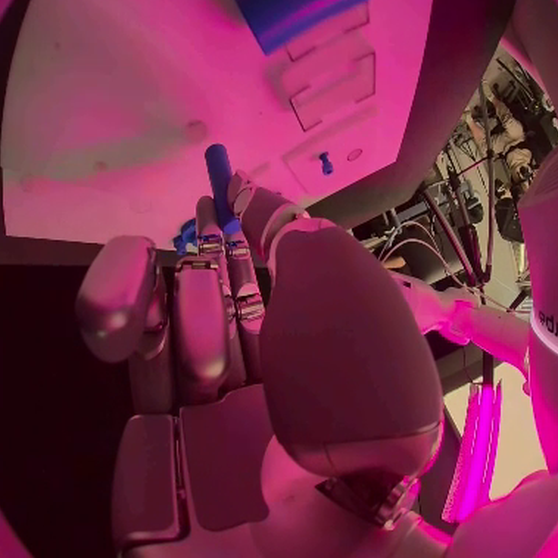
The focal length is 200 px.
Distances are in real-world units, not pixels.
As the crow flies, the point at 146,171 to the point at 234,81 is 99 mm.
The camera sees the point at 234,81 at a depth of 105 mm.
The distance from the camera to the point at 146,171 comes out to 141 mm.
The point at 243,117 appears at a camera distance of 135 mm.
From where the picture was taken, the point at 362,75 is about 105 mm away.
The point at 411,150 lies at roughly 277 mm from the camera.
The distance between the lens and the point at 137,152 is 120 mm.
